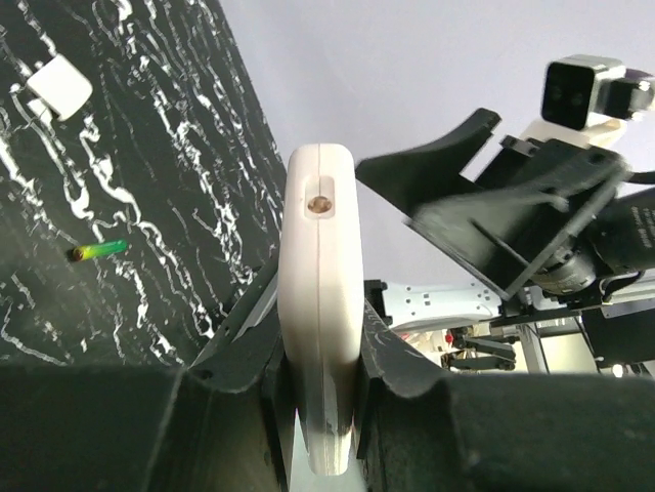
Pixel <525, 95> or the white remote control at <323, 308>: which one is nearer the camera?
the white remote control at <323, 308>
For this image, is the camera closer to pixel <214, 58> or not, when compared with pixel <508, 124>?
yes
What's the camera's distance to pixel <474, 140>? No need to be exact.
0.30 m
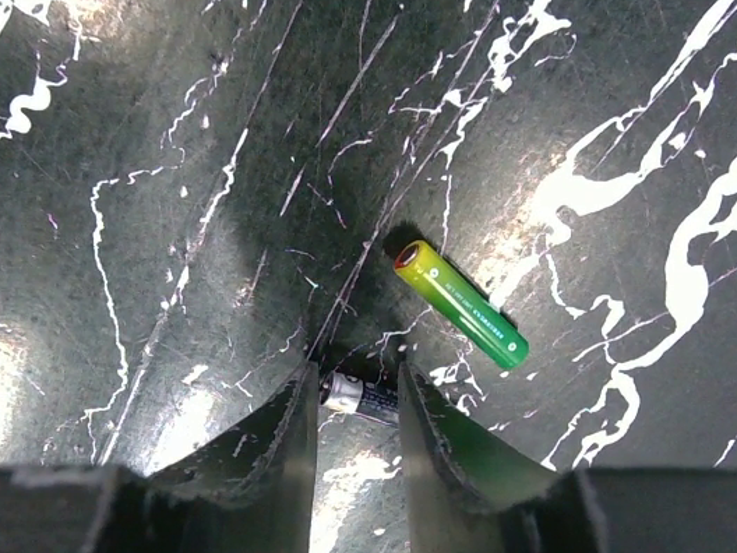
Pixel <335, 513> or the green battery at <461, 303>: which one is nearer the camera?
the green battery at <461, 303>
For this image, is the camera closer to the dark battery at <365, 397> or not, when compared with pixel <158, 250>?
no
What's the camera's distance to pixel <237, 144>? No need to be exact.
0.12 m
